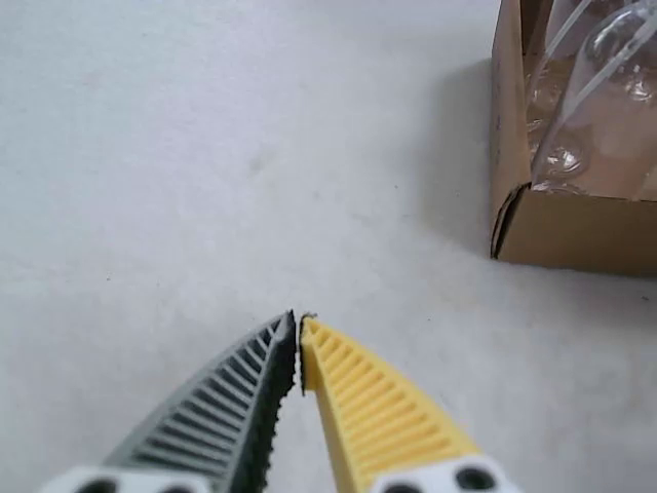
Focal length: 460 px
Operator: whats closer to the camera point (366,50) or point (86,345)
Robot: Point (86,345) sits closer.
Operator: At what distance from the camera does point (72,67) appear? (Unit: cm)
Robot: 34.6 cm from the camera.
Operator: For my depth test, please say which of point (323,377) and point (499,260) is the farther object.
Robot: Point (499,260) is the farther one.
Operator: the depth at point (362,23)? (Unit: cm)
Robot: Roughly 32.7 cm.
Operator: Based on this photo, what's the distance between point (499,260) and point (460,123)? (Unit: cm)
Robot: Best guess: 9.1 cm.
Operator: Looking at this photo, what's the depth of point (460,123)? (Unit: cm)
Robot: About 25.8 cm.
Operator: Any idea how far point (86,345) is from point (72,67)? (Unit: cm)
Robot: 23.9 cm
